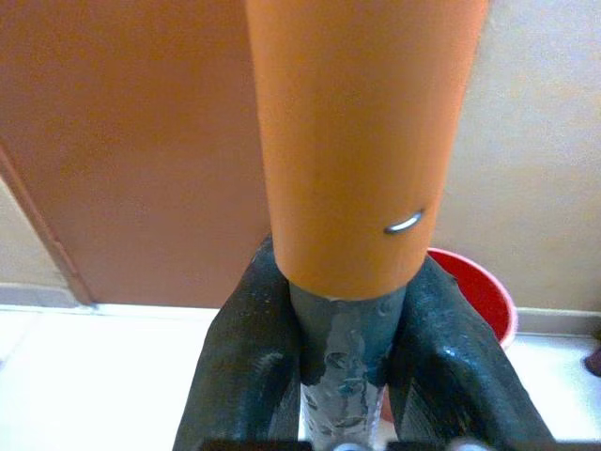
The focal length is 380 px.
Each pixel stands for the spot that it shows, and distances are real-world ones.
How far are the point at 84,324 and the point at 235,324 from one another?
1.056m

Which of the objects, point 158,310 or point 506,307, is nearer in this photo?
point 506,307

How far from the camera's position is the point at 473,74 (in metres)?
0.575

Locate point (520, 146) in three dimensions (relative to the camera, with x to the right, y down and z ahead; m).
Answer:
(0.372, -0.139, 0.652)

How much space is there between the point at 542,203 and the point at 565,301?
33.5cm

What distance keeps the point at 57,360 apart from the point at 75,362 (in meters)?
0.044

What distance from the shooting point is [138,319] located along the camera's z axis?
3.117 ft

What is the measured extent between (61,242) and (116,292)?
0.589 feet

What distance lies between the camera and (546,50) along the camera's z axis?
0.550 metres

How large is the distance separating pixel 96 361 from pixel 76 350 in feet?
0.203

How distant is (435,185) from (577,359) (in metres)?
1.108

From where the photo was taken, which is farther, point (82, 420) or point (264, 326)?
point (82, 420)

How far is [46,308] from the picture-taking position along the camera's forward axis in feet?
3.165

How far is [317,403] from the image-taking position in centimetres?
8.1

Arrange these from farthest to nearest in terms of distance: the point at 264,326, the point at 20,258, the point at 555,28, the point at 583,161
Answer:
the point at 20,258, the point at 583,161, the point at 555,28, the point at 264,326

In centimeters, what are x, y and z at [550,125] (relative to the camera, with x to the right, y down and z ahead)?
(40.7, -16.8, 62.5)

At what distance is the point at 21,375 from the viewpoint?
2.784 feet

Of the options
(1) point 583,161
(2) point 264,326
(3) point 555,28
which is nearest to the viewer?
(2) point 264,326

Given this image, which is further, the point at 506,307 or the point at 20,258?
the point at 20,258

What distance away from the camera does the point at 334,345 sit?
66 mm

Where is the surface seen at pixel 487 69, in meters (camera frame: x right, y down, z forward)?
(0.276, -0.237, 0.570)

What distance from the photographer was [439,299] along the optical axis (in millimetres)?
65

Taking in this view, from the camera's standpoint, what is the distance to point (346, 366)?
0.069 metres
